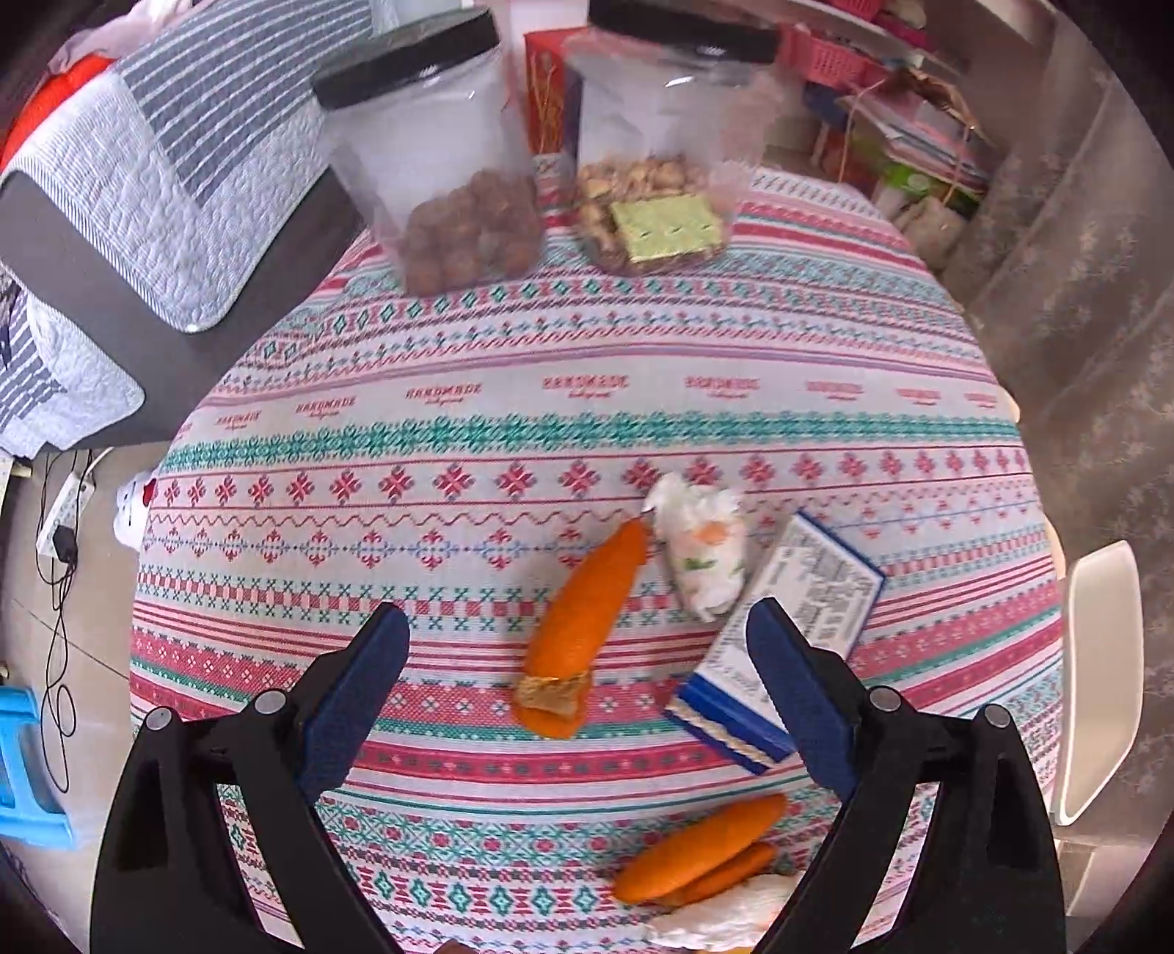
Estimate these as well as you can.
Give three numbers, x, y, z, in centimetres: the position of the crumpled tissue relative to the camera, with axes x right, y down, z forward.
(4.7, 2.2, 16.7)
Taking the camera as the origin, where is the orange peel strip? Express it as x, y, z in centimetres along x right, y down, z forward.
(0.4, 4.5, 16.0)
